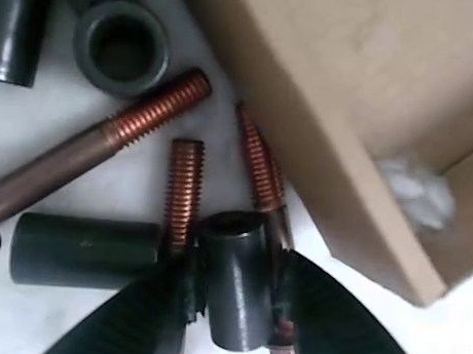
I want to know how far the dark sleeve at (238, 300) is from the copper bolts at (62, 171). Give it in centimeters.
5 cm
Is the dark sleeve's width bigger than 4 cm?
No
